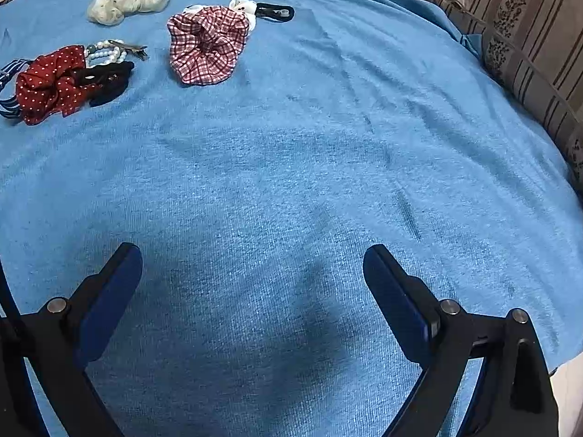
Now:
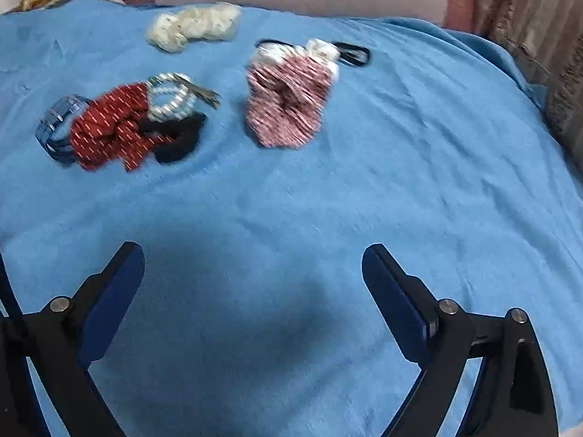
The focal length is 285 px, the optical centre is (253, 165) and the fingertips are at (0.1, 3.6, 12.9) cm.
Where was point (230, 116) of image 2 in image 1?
[157, 65]
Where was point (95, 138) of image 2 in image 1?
[36, 88]
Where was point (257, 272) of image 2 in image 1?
[177, 182]
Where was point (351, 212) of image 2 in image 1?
[268, 128]
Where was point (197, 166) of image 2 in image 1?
[125, 105]
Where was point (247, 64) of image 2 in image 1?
[170, 17]
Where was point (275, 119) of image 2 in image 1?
[195, 60]
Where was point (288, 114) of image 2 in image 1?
[207, 55]
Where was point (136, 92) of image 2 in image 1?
[74, 52]
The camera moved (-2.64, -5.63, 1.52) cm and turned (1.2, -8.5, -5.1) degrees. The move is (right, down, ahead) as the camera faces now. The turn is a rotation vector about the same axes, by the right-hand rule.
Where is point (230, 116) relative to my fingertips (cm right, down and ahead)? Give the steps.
Same point in image 1: (157, 65)
Lens distortion: too large to triangulate
Estimated depth: about 26.3 cm
Right of the camera = (x - centre x) * depth / focal length = (230 - 253) * 26.3 / 285 = -2.1 cm
Down from the camera = (y - centre y) * depth / focal length = (116 - 165) * 26.3 / 285 = -4.5 cm
From the fingertips = (right, down, depth) - fingertips = (-2.1, -4.5, 26.3) - (0.1, 3.6, 12.9) = (-2.2, -8.1, 13.4) cm
If I closed now, would that point be between the fingertips? no
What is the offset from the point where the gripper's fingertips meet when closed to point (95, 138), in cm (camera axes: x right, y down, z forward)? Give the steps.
Same point in image 1: (36, 88)
Lens distortion: too large to triangulate
Estimated depth: about 20.1 cm
Right of the camera: about -12.6 cm
Down from the camera: about -2.2 cm
From the fingertips = (right, down, depth) - fingertips = (-12.6, -2.2, 20.1) - (0.1, 3.6, 12.9) = (-12.7, -5.8, 7.2) cm
If I closed now, would that point be between the fingertips? no
